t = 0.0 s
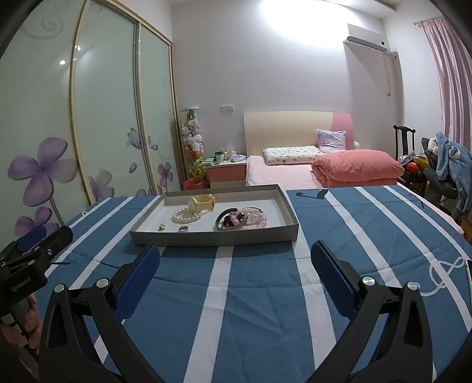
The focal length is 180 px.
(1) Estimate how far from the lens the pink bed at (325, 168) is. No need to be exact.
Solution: 1286 mm.
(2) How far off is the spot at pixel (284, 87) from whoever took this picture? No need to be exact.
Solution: 1986 mm, roughly.
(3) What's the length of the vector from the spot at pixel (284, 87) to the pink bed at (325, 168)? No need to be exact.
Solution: Straight line: 1348 mm.
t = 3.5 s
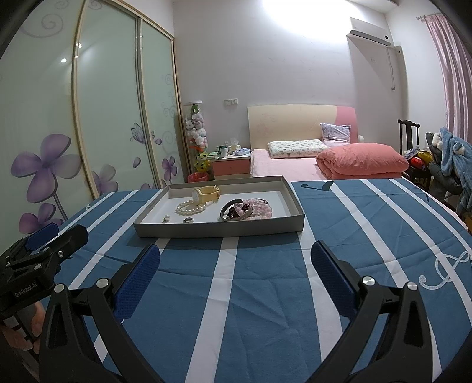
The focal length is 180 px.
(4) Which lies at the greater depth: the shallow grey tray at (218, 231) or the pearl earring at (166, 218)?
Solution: The pearl earring sits farther back.
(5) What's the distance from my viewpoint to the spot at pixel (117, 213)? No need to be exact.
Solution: The camera is 440 mm from the spot at pixel (117, 213).
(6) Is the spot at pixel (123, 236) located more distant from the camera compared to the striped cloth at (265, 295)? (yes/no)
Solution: Yes
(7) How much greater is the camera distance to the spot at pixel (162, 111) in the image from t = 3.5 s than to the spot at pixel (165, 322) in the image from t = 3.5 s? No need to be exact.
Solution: About 1595 mm further away.
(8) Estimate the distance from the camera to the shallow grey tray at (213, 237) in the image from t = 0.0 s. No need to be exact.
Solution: It's about 307 mm away.
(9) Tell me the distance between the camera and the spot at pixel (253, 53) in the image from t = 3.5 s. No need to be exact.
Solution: Its depth is about 1825 mm.
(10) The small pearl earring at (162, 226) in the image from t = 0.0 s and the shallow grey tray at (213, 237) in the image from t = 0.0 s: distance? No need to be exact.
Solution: 142 mm or so.
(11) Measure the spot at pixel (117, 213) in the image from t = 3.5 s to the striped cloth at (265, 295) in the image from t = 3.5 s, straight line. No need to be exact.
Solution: It comes to 452 mm.
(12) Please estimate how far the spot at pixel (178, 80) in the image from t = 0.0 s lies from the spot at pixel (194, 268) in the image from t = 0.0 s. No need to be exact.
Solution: That's roughly 2502 mm.
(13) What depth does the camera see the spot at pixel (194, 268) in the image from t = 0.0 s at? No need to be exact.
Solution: It's about 267 mm away.
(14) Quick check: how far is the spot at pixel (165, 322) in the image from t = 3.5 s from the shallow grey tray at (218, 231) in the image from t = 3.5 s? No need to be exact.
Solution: Approximately 177 mm.
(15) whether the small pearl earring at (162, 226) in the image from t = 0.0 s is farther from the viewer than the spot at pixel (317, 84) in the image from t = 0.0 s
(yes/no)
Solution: No
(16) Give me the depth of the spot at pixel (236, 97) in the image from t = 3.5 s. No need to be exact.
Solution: Close to 2089 mm.
